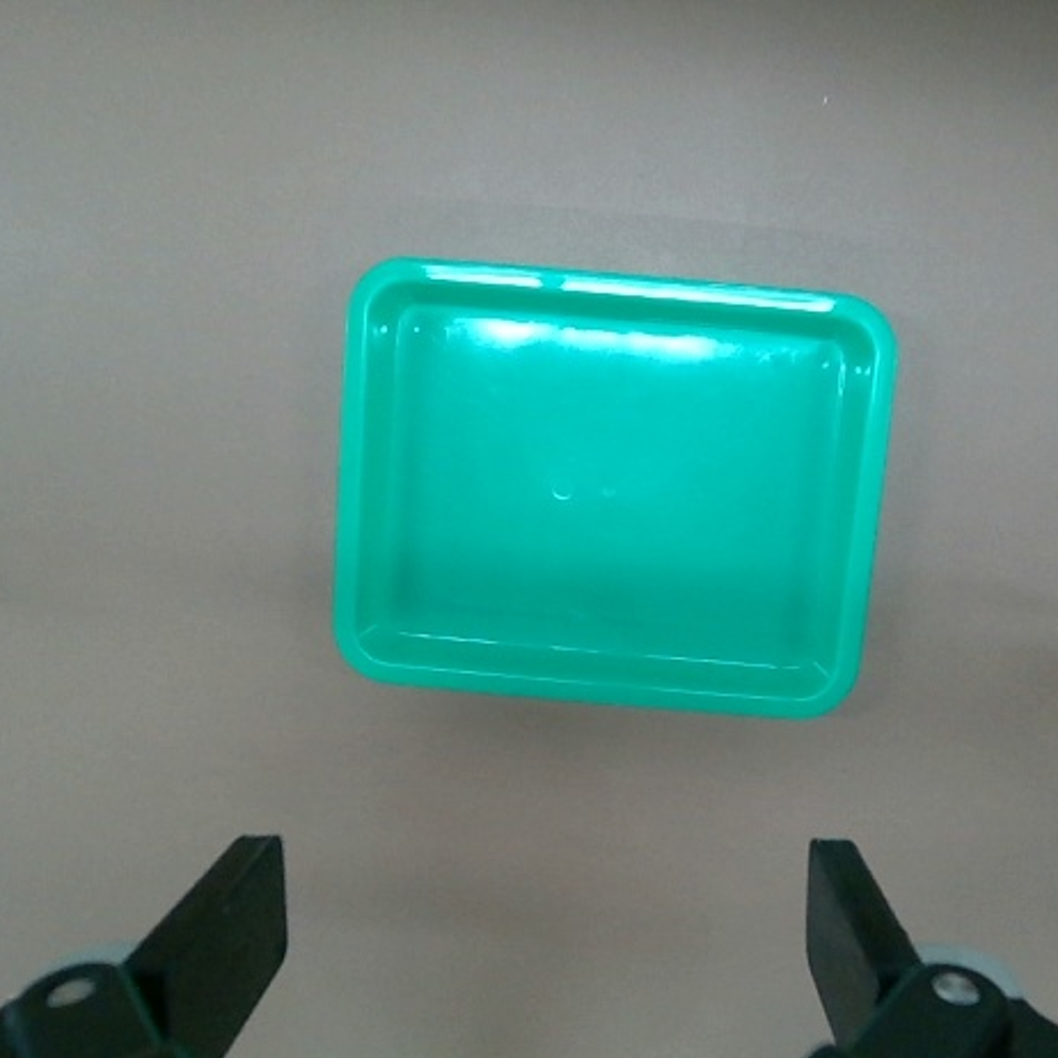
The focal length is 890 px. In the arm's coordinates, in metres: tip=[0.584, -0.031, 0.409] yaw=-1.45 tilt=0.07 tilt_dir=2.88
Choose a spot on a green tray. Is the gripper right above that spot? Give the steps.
Green tray: at (598, 491)
Spot straight below the gripper: (606, 519)
Offset right in the image ≈ -0.005 m
Offset up in the image ≈ 0.019 m
Image right, in the arm's axes = (cos(yaw), sin(yaw)) = (cos(-1.45), sin(-1.45)) = (0.121, -0.993)
Image up, in the arm's axes = (-sin(yaw), cos(yaw)) = (0.993, 0.121)
Move = offset right × image right + offset up × image up = -0.005 × (0.121, -0.993) + 0.019 × (0.993, 0.121) = (0.018, 0.007) m
New position = tip + move = (0.584, -0.031) + (0.018, 0.007) = (0.602, -0.024) m
Distance to move = √(0.018² + 0.007²) = 0.019 m
Lined up (within 0.02 m)? 0.019 < 0.02, so yes
